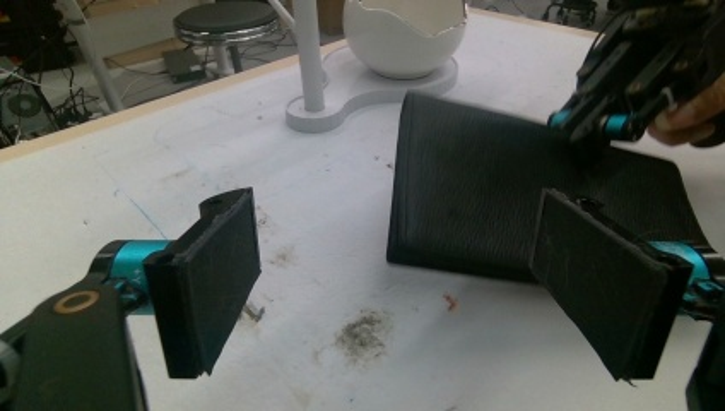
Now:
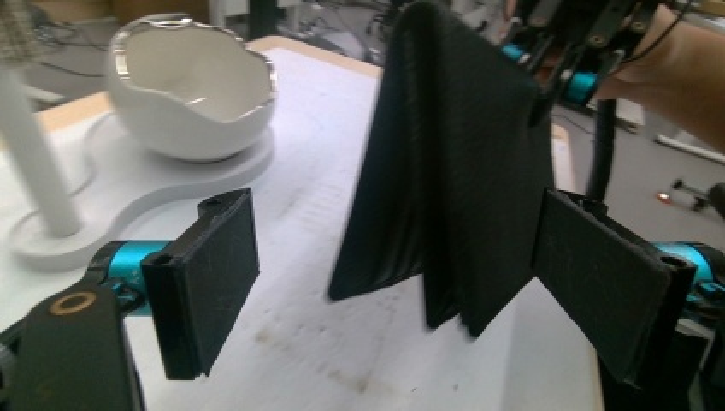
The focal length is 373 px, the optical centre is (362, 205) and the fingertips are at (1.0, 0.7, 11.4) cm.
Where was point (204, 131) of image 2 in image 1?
[411, 44]
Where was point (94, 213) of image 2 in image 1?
[330, 101]
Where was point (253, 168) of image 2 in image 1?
[442, 84]
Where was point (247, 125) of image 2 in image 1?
[442, 43]
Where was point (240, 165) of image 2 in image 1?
[430, 82]
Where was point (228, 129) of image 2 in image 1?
[429, 44]
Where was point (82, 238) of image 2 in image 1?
[325, 113]
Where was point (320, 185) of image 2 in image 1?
[498, 102]
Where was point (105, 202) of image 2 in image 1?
[336, 96]
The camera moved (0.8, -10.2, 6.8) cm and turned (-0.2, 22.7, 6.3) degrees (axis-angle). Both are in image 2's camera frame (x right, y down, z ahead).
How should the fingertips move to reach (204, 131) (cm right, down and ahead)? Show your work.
Same point in image 1: (411, 44)
Lens distortion: small
Corrected for the turn = (411, 44) rotated by (0.2, -22.7, -6.3) degrees = (242, 40)
Shift in y = 40 - 131 = -91 px
Pixels from centre = 40 - 205 = -165 px
Depth = (focal length * move down - pixels from centre * move ahead) / shift = (373 * (-10.2) - (-165) * 6.8) / (-91) = (-3804.6 - (-1122)) / (-91) = -2682.6 / (-91) = 29.5 cm
Right of the camera = (x - centre x) * depth / focal length = (204 - 362) * 29.5 / 373 = -12.5 cm
Down from the camera = (y - centre y) * depth / focal length = (131 - 205) * 29.5 / 373 = -5.9 cm
Offset = (right, down, depth) - fingertips = (-12.5, -5.9, 29.5) - (1.0, 0.7, 11.4) = (-13.5, -6.6, 18.1) cm
If I closed now, would that point be between the fingertips? no
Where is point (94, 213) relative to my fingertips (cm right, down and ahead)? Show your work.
Same point in image 1: (330, 101)
Lens distortion: small
Corrected for the turn = (330, 101) rotated by (0.2, -22.7, -6.3) degrees = (153, 99)
Shift in y = 99 - 213 = -114 px
Pixels from centre = 99 - 205 = -106 px
Depth = (focal length * move down - pixels from centre * move ahead) / shift = (373 * (-10.2) - (-106) * 6.8) / (-114) = (-3804.6 - (-720.8)) / (-114) = -3083.8 / (-114) = 27.1 cm
Right of the camera ≈ -19.7 cm
Down from the camera ≈ 0.6 cm
Offset = (right, down, depth) - fingertips = (-19.7, 0.6, 27.1) - (1.0, 0.7, 11.4) = (-20.7, -0.1, 15.7) cm
If I closed now, would that point be between the fingertips? no
